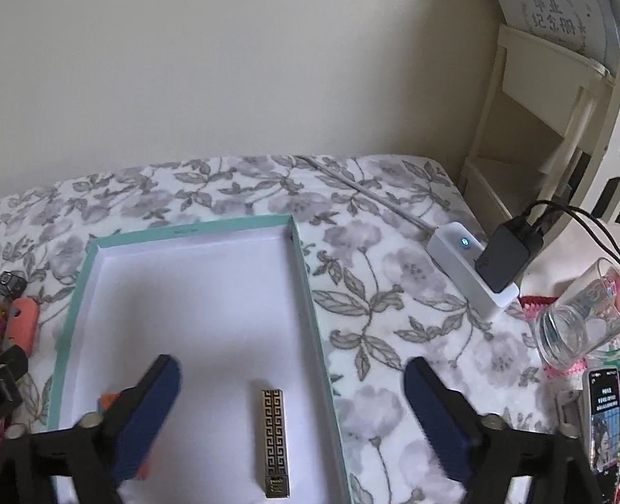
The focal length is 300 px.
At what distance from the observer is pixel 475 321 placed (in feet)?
0.889

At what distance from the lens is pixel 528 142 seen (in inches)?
18.83

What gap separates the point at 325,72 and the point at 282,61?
6.5cm

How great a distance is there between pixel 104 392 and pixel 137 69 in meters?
0.436

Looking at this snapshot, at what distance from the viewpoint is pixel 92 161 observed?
1.408 feet

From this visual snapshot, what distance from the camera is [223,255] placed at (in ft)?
1.007

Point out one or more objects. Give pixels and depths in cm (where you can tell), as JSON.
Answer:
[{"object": "black adapter", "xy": [495, 261], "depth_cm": 25.0}, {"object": "gold patterned bar", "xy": [275, 441], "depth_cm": 17.2}, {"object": "glass", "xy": [584, 324]}, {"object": "phone", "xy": [606, 413]}]

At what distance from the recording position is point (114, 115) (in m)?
0.384

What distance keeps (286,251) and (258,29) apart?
0.318 m

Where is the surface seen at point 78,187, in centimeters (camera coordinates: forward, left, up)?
(39.9, 39.1, 11.8)

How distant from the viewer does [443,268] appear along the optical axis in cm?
31.4

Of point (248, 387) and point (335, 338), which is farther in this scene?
point (335, 338)

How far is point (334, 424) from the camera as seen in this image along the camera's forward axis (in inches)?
7.27

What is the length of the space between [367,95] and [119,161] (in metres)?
0.428

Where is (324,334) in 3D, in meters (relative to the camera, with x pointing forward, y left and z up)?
(0.257, -0.013, -0.072)

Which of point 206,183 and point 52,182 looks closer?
point 206,183

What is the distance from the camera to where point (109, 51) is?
309 mm

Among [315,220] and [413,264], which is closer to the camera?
[413,264]
